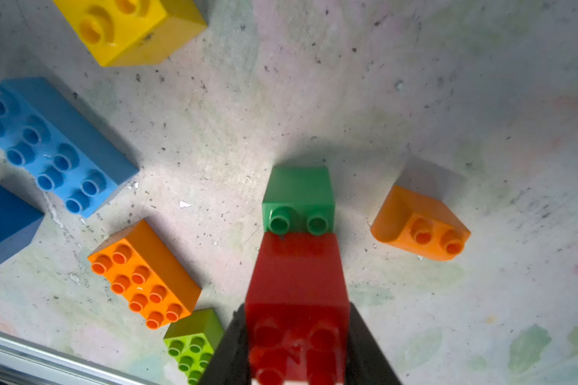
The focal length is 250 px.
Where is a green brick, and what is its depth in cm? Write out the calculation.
Pixel: (298, 202)
Edge pixels: (263, 200), (334, 201)
Span in pixels = √((334 - 263)² + (201 - 200)²) = 71 px
Real span ≈ 3.1 cm
Distance from the camera = focal length · real span / span in pixels = 250 · 3.1 / 71 = 10.9 cm
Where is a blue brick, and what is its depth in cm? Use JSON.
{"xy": [28, 120], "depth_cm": 12.0}
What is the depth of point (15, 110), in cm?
11.7
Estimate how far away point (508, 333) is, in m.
0.18
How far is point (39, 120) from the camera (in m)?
0.12
